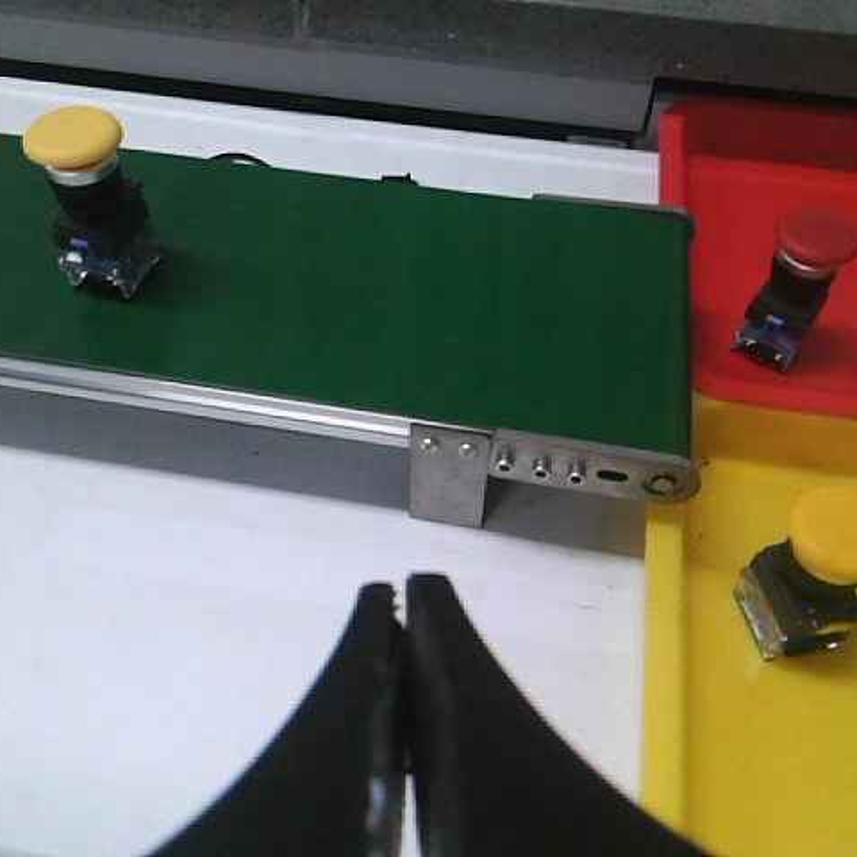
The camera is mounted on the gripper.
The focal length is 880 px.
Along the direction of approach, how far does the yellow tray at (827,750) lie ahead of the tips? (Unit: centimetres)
About 16.8 cm.
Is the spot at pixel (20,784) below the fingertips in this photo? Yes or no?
Yes.
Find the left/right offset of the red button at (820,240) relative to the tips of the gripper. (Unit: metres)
0.186 m right or so.
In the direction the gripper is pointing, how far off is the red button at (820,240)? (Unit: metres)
0.305 m forward.
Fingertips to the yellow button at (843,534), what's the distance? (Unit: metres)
About 0.241 m straight-line.
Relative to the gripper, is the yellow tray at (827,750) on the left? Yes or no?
no
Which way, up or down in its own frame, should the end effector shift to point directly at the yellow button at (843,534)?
It's down in the gripper's frame.
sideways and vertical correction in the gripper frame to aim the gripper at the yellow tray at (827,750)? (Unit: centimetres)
Move 15.7 cm right and 16.5 cm down.
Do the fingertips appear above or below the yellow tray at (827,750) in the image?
In the image, the fingertips are above the yellow tray at (827,750).
